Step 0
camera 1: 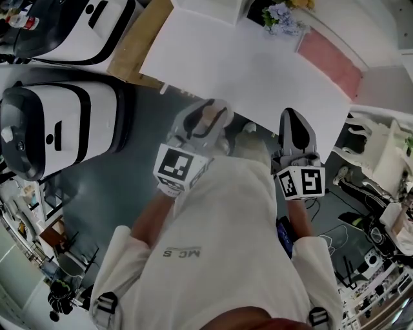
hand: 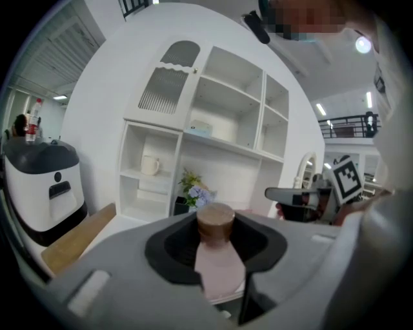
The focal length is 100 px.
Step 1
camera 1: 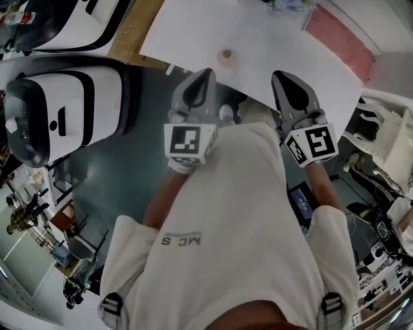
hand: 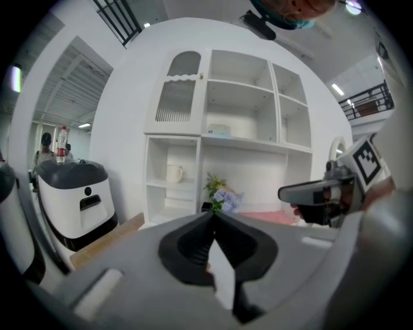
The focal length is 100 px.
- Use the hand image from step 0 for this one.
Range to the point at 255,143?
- 523 mm
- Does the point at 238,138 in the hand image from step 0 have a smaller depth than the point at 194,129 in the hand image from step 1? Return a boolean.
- false
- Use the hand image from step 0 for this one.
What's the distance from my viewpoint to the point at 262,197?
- 725 mm
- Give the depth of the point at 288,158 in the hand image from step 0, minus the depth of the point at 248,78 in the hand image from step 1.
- 311 mm
